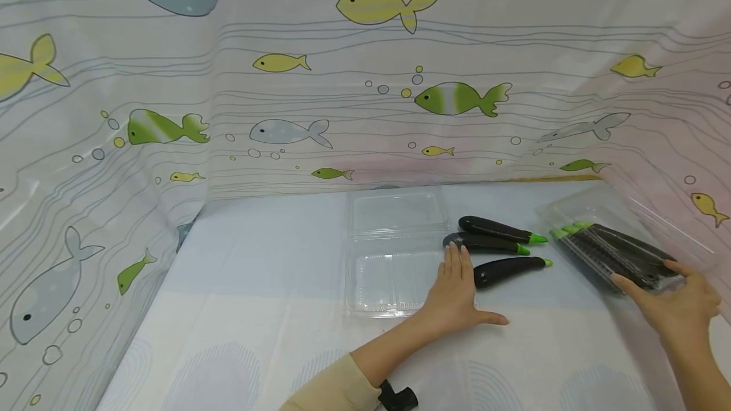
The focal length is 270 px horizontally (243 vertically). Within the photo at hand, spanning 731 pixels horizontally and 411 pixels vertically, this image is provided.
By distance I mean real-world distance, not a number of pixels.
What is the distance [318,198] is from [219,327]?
1.172ft

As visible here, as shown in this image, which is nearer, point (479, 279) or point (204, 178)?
point (479, 279)

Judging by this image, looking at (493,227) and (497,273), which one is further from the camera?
(493,227)

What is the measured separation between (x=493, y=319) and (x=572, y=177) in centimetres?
49.9

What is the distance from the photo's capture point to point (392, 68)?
0.459 m

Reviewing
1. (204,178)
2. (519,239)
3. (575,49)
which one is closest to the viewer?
(575,49)

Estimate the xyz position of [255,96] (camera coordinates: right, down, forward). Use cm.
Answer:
(-19.9, -21.9, 49.8)

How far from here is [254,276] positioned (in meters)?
0.549

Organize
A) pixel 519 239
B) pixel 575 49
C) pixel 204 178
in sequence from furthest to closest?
1. pixel 204 178
2. pixel 519 239
3. pixel 575 49

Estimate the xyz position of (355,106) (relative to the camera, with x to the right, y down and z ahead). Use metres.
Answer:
(-0.020, -0.209, 0.519)

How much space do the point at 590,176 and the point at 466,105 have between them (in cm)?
41.1

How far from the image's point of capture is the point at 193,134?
1.618ft

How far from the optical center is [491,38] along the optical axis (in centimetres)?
42.3

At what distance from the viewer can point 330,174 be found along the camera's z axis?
66.0 centimetres

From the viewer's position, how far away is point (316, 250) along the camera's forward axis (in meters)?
0.576

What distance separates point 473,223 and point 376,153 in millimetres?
267

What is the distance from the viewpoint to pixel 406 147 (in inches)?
23.09

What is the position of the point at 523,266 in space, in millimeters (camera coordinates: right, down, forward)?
(294, 126, 498)

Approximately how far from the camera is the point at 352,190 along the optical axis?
697 mm

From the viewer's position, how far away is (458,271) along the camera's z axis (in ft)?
1.458

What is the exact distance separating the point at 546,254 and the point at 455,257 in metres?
0.204

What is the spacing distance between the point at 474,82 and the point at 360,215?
0.369 metres
